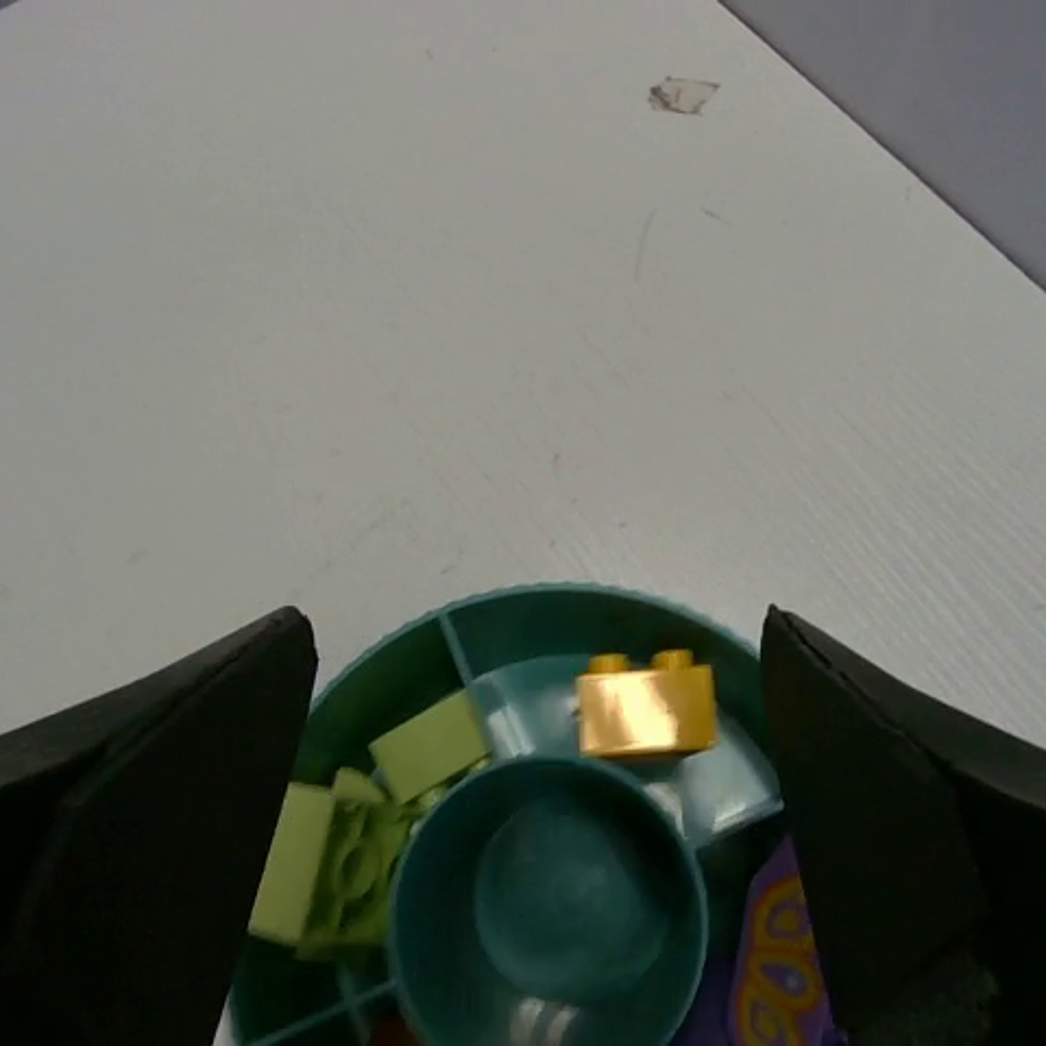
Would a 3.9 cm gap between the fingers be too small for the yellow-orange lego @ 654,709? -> nope
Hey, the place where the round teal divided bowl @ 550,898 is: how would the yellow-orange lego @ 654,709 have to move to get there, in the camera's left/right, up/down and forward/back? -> left: 2.4 cm, down: 3.9 cm, back: 1.2 cm
